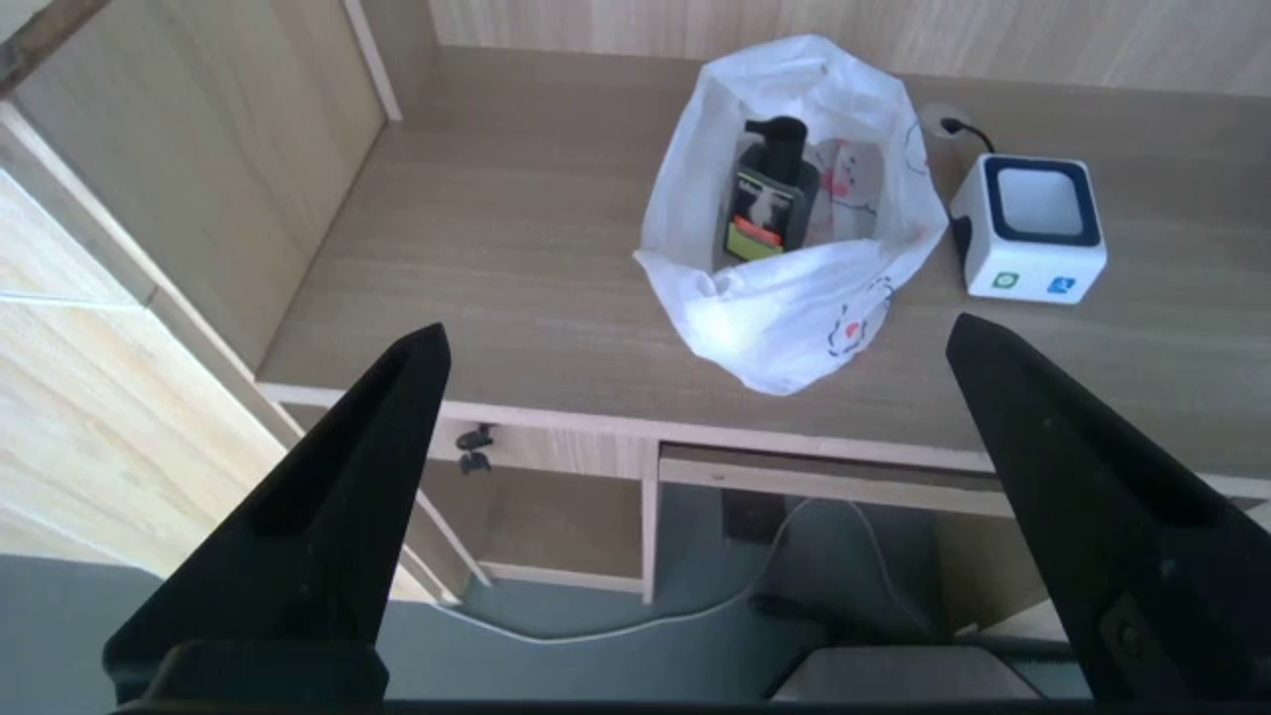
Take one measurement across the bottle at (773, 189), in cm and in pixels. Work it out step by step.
True size ≈ 6.2 cm
Edges: (735, 182), (815, 198)
Apparent size = √((815 - 735)² + (198 - 182)²) = 82 px
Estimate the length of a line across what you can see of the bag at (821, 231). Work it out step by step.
True size ≈ 22.3 cm
Edges: (671, 138), (903, 283)
Apparent size = √((903 - 671)² + (283 - 138)²) = 274 px
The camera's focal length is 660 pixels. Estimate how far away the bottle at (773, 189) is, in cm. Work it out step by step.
Distance = focal length · true size / apparent size = 660 · 6.2 / 82 = 49.9 cm
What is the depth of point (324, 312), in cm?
54.6
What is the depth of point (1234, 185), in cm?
64.2
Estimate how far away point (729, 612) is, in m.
1.080
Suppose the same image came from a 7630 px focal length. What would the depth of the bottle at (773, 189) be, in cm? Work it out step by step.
Distance = focal length · true size / apparent size = 7630 · 6.2 / 82 = 576.9 cm
